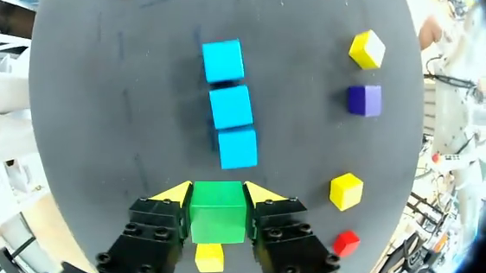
Hey, how wide's the blue cube @ 223,63?
A. 0.029m
B. 0.043m
C. 0.063m
A
Does the blue cube @ 223,63 or the green cube @ 218,202 sit farther from the camera?
A. the blue cube
B. the green cube
A
Tell me the distance between the camera and the purple cube @ 363,98.
A. 0.074m
B. 0.259m
C. 0.139m
D. 0.484m
C
From where this photo was taken, how far away is the yellow cube @ 346,187?
A. 0.326m
B. 0.151m
B
I'm wondering how far the yellow cube @ 346,187 is from the green cube @ 218,202.
A. 0.379m
B. 0.156m
C. 0.100m
D. 0.243m
B
